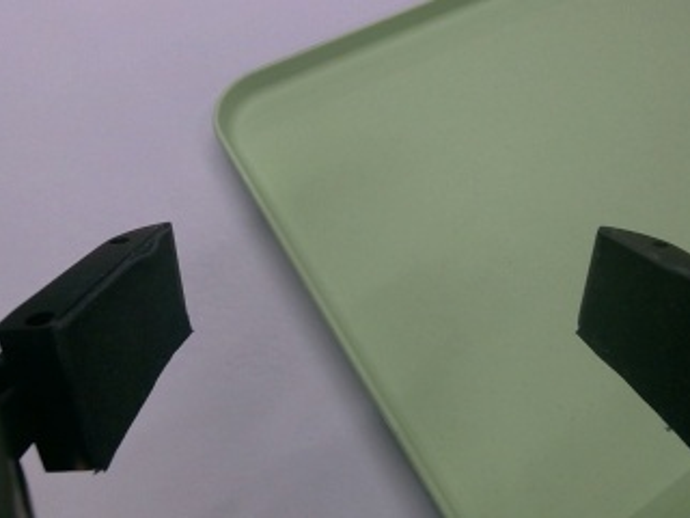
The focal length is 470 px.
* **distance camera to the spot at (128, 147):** 24.6 centimeters.
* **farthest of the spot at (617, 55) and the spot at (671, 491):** The spot at (617, 55).
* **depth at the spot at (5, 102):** 26.3 centimeters.
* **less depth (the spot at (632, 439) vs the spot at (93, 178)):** The spot at (632, 439).
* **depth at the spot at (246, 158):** 23.8 centimeters.
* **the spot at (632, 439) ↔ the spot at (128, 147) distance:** 26.6 centimeters.
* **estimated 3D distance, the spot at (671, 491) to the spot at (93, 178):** 28.4 centimeters.
